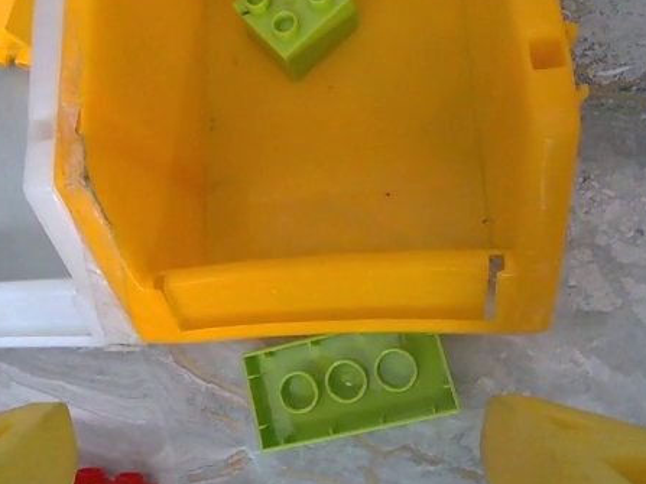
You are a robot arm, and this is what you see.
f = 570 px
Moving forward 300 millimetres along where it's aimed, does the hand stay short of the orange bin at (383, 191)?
No.
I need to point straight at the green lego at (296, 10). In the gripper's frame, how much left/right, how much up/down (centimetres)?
Right: 0.8 centimetres, up: 5.2 centimetres.
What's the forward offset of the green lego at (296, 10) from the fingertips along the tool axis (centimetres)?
14.0 centimetres.
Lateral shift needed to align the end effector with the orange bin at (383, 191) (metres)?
Right: 0.038 metres.
